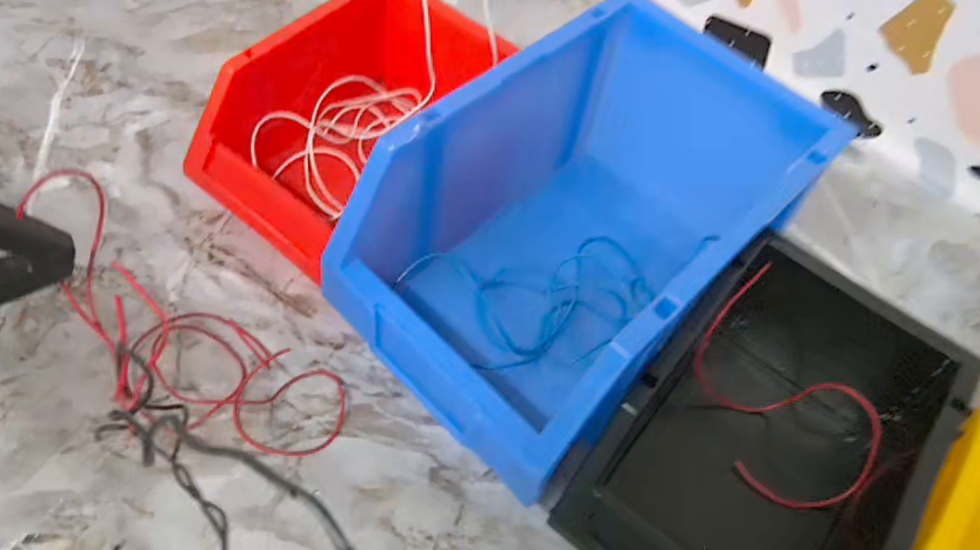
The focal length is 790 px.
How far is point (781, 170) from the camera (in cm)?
44.7
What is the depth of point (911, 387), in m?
0.398
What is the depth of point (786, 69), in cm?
62.2
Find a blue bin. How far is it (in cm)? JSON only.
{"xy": [630, 138], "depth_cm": 51.2}
